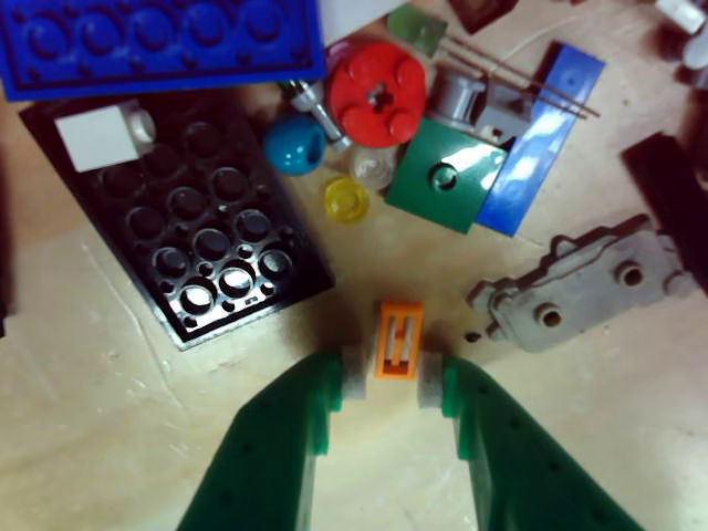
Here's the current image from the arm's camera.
Less than 20 cm between the lens and point (416, 176)? Yes or no? -> Yes.
At what distance from the camera does point (479, 396) appear (centimetres)? -> ~8.9 cm.
Depth estimate for point (236, 237), please. Measure in centimetres. -> ~9.9 cm.
What distance is there between point (28, 197) and point (416, 176) (centimetres)? -> ~10.2 cm.
how far away is point (28, 197) from the camera in this shot
Measure in centimetres. -> ~10.1 cm.
In this picture, how far from the camera is point (332, 177) (centimetres)? -> ~9.7 cm.
Quick check: how far is point (236, 237) from point (332, 177) (centimetres)? -> ~2.9 cm.
Compute the depth of point (696, 138) in camera coordinates. Measure in centimetres. -> ~8.9 cm.
